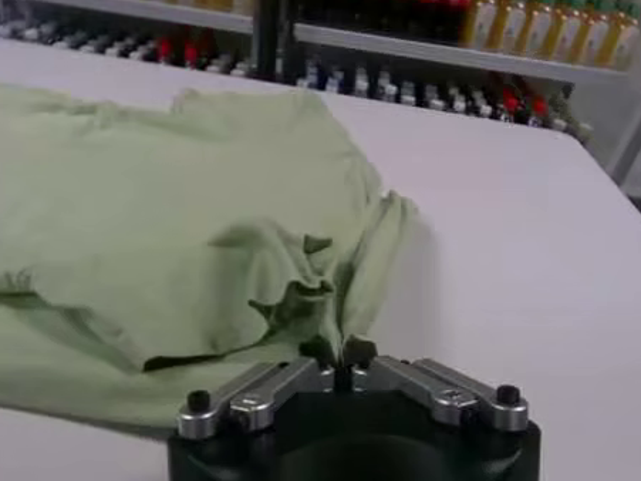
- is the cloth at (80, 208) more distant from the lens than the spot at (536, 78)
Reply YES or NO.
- NO
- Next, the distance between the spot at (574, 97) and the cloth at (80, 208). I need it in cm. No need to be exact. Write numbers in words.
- one hundred sixty-seven centimetres
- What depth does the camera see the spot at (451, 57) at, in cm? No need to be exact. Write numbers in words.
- one hundred twenty-one centimetres
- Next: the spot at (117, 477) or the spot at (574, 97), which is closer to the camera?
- the spot at (117, 477)
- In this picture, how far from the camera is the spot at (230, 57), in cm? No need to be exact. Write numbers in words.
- one hundred forty-one centimetres
